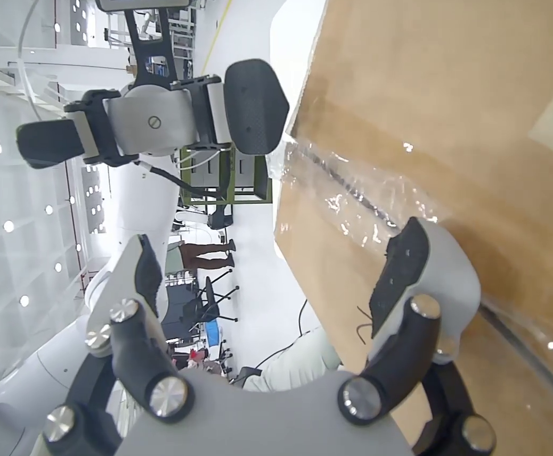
Compare the depth of pixel (426, 210) and pixel (107, 315). Which is farther? Pixel (426, 210)
Distance of pixel (242, 120) from the lens (m)? Round it. 0.16 m
how far apart pixel (357, 105) and pixel (107, 315)
Measure in m. Round it. 0.15 m
Guess how far pixel (535, 275) is from the lens. Measure in m. Round it. 0.08 m
Between pixel (61, 144) and pixel (426, 210), how far is it (m)? Round it. 0.18 m
Pixel (357, 105) or pixel (242, 172): which one is farther away from the camera? Pixel (242, 172)
Checking: how far is pixel (61, 144) from my camera right now (m)? Round it. 0.13 m
